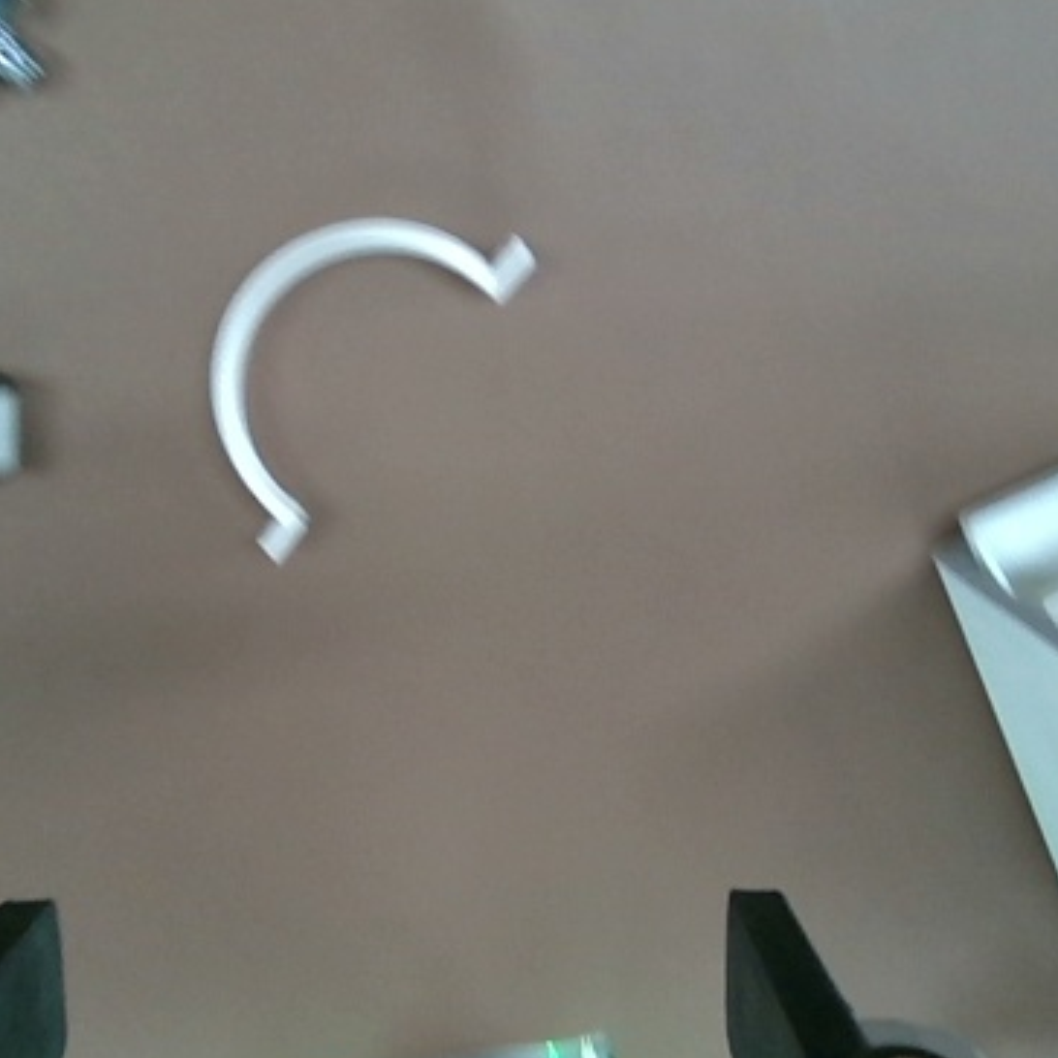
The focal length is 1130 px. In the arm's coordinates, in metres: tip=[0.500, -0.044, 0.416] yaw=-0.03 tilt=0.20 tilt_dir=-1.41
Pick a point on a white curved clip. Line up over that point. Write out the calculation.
White curved clip: at (335, 245)
Going straight down, the gripper lands at: (415, 379)
Gap right in the image ≈ -0.036 m
Gap up in the image ≈ 0.068 m
Image right, in the arm's axes = (cos(yaw), sin(yaw)) = (cos(-0.03), sin(-0.03)) = (1.000, -0.030)
Image up, in the arm's axes = (-sin(yaw), cos(yaw)) = (0.030, 1.000)
Move = gap right · image right + gap up · image up = -0.036 · (1.000, -0.030) + 0.068 · (0.030, 1.000) = (-0.034, 0.069) m
Target = tip + move = (0.500, -0.044) + (-0.034, 0.069) = (0.466, 0.025) m
Length of the move = √((-0.034)² + 0.069²) = 0.077 m
Lined up to begin with (within 0.02 m)? 0.077 ≥ 0.02, so no
